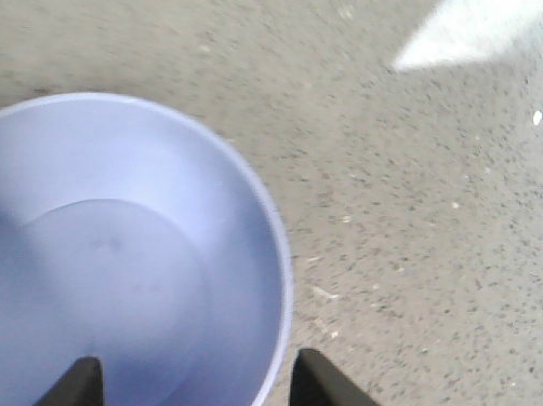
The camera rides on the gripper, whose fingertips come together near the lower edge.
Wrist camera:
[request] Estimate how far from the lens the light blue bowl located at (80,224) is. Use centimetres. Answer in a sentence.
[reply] The camera is 25.9 centimeters from the light blue bowl located at (80,224).
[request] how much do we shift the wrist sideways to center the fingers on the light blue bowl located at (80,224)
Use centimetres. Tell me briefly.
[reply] 5.7 centimeters to the left, roughly.
